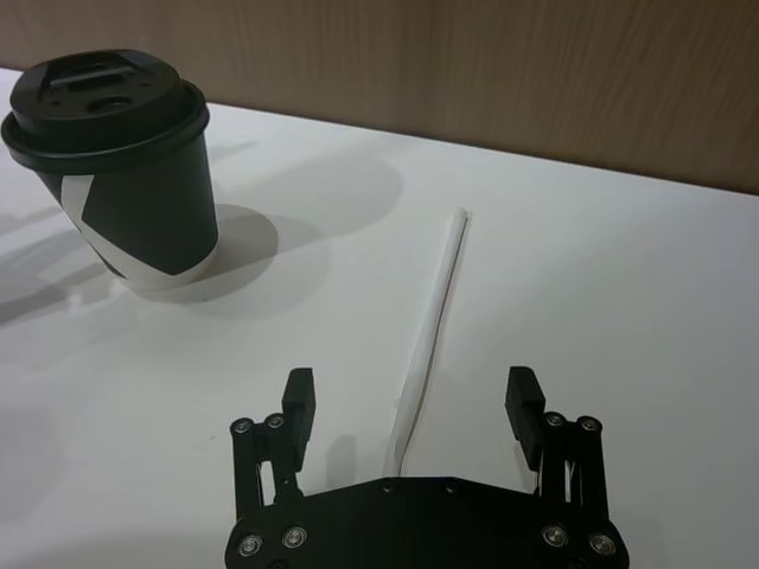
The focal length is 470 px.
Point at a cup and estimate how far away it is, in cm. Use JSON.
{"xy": [107, 125], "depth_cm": 19.6}
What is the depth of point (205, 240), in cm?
27.1
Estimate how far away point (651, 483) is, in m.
0.197
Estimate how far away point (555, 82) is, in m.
0.339
